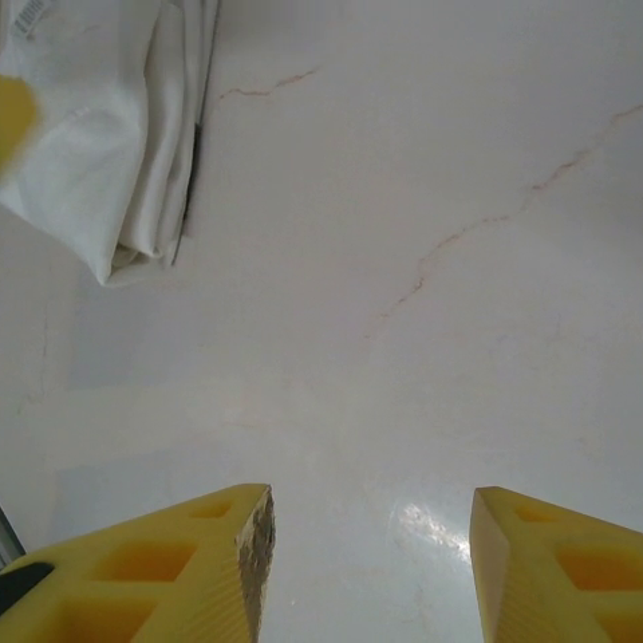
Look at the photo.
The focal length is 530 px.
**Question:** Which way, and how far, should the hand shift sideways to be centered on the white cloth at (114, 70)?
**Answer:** left by 0.130 metres

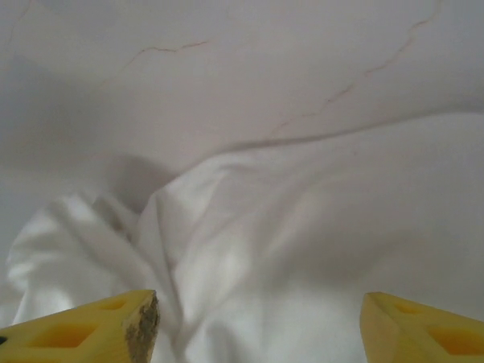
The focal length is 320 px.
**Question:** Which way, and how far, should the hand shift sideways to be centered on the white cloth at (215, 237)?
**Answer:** left by 0.024 metres

